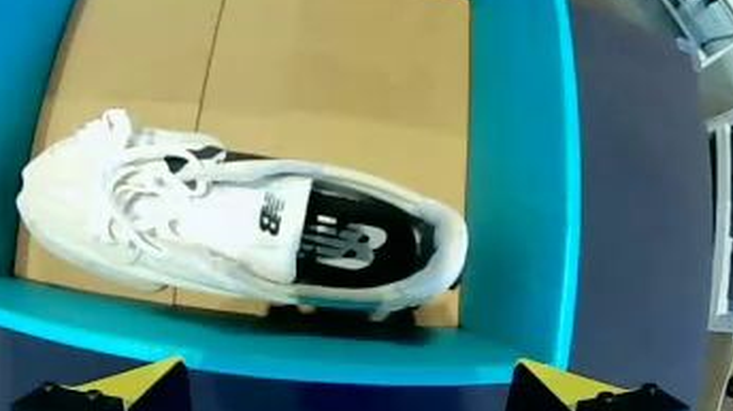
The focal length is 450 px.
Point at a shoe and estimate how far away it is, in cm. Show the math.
Location: (148, 207)
Edges: (224, 293), (258, 159)
Span in pixels = sqrt((258 - 224)**2 + (293 - 159)**2) = 138 px
Real span ~ 7.0 cm
Distance = focal length * real span / span in pixels = 450 * 7.0 / 138 = 22.8 cm
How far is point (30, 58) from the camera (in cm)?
27.4
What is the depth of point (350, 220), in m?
0.28
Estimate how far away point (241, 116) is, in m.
0.33
